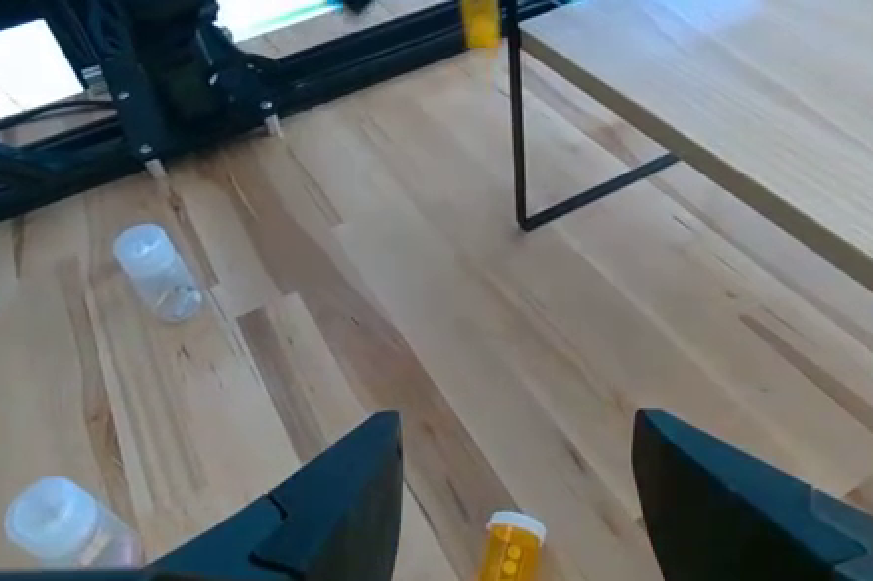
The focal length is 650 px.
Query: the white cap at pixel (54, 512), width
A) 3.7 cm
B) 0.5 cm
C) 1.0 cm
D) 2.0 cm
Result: A
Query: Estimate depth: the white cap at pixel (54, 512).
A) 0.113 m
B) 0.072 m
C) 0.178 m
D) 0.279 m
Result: D
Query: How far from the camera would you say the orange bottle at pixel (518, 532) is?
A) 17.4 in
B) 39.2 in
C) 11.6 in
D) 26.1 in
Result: C
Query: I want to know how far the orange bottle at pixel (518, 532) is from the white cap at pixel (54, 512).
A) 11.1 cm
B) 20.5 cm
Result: B
